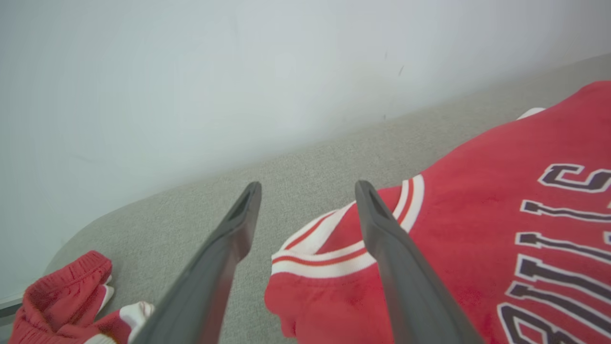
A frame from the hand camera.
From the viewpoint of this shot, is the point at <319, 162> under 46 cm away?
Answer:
yes
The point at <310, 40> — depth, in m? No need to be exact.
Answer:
It's roughly 0.36 m from the lens.
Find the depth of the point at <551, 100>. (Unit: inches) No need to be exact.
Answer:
Estimated at 12 in.
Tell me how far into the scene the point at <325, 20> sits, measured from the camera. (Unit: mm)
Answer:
Depth: 348 mm.
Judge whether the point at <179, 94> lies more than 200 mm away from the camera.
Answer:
yes
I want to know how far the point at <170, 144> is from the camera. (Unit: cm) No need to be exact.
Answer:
42 cm or so.
